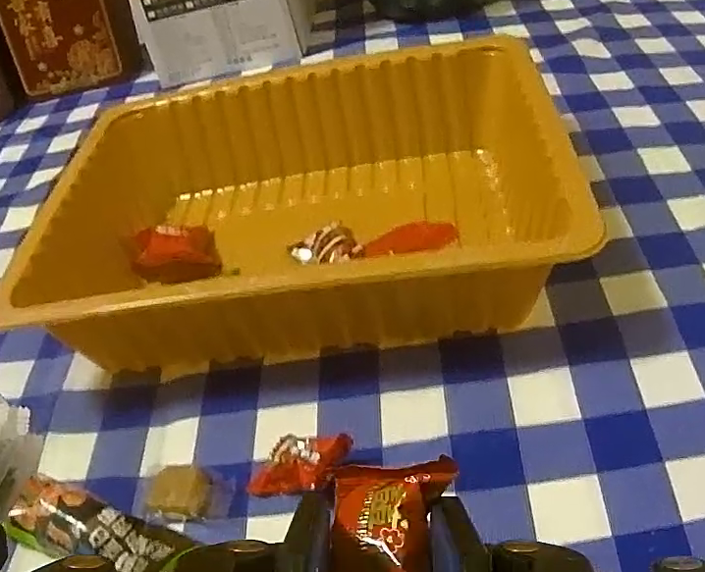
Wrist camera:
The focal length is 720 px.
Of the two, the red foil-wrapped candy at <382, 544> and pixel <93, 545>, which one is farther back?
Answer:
pixel <93, 545>
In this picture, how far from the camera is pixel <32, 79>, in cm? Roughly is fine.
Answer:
65 cm
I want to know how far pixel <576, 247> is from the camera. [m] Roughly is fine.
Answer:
0.26 m
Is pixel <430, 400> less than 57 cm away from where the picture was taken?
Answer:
yes
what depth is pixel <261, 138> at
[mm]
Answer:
452 mm
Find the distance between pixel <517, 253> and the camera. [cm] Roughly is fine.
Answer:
27 cm
